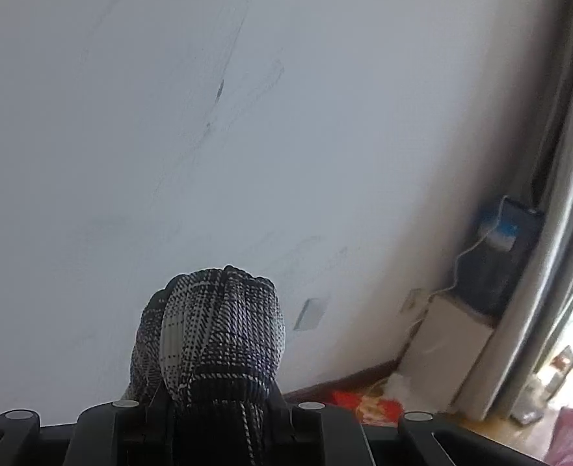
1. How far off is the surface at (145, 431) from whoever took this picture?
99 mm
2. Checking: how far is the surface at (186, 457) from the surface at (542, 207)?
1564 mm
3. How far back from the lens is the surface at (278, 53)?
767 mm
